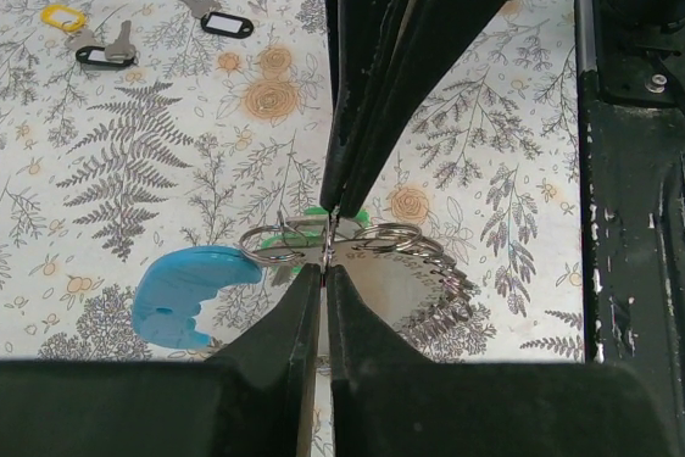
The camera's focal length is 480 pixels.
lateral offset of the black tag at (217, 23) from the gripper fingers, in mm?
left 97 mm
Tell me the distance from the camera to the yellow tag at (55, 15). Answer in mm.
430 mm
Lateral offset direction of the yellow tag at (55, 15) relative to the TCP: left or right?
left
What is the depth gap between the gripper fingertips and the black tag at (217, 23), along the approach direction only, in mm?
311 mm
